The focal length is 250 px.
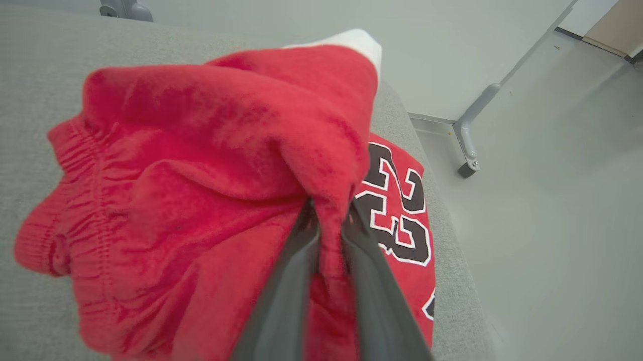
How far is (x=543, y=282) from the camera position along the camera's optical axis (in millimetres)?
662

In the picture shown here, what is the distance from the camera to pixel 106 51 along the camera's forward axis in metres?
0.24

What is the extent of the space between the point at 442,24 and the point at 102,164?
0.72 m

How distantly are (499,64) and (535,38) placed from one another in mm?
95

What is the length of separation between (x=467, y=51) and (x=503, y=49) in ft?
0.33

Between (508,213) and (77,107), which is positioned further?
(508,213)

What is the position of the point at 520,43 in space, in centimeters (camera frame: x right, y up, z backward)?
(53.2, 36.1, -63.1)

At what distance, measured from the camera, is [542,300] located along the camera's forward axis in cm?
63.3

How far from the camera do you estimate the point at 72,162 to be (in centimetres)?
11.5

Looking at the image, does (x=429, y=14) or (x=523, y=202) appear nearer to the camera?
(x=429, y=14)

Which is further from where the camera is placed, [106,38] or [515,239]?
[515,239]

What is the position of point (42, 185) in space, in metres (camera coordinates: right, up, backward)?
(-0.184, -0.004, -0.156)

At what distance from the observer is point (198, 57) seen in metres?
0.27

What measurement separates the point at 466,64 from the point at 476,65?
0.03 m

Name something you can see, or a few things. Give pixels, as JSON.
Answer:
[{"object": "grey metal leg", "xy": [467, 136]}, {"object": "garment", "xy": [210, 165]}]

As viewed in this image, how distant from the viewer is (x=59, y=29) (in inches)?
9.56

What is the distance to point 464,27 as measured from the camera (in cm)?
59.5

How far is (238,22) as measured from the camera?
565 mm
